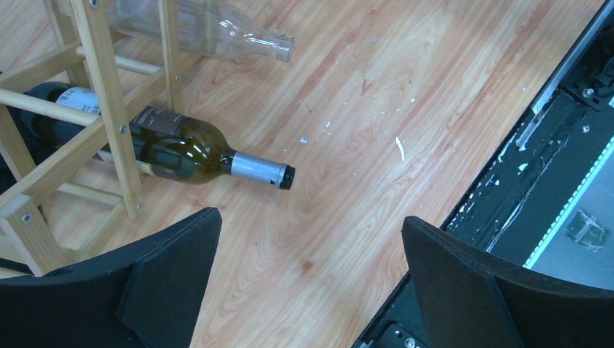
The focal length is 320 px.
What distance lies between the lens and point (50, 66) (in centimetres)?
32.4

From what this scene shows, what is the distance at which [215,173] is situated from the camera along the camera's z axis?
1.148 feet

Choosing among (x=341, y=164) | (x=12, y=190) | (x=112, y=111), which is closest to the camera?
(x=12, y=190)

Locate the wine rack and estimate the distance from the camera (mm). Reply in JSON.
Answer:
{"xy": [106, 94], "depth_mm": 250}

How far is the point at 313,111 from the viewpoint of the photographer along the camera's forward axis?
445mm

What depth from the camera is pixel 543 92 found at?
0.452 metres

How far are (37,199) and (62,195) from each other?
0.848ft

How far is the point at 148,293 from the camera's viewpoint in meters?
0.087

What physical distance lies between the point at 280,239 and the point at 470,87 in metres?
0.347

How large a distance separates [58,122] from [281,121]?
25.2 cm

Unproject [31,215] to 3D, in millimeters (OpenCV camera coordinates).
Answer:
(-182, 27, 208)

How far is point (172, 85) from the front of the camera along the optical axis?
1.164ft

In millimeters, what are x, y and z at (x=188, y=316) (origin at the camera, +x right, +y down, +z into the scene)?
(-43, 52, 114)

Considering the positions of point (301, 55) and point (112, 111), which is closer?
point (112, 111)

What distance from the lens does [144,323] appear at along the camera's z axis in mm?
85

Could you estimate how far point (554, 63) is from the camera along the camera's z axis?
45.3 cm

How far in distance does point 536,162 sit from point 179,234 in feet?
1.652
